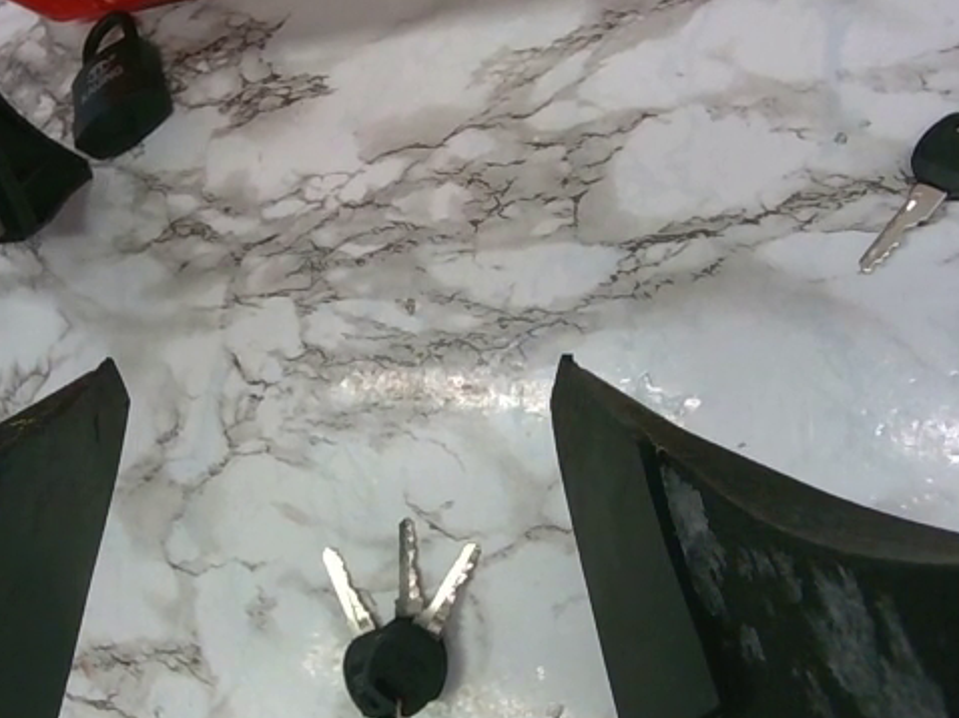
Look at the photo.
> A robot reported the black metal padlock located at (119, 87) as the less distant object compared with the silver key blade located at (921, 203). Was that report accurate?
no
> Switching this landscape shot to portrait by rotating it 90 degrees to the right, is the silver key blade below or above the black metal padlock?
below
> The gripper is over the black metal padlock and must go to the silver key blade. Which way across the image should it move, left or right?
right
> When handing tools across in bottom-to-top image order, which of the black metal padlock or the silver key blade passes over last?
the black metal padlock
> Trimming the image upward from its lower edge, which of the silver key blade or the black metal padlock is the last to be trimmed off?
the black metal padlock
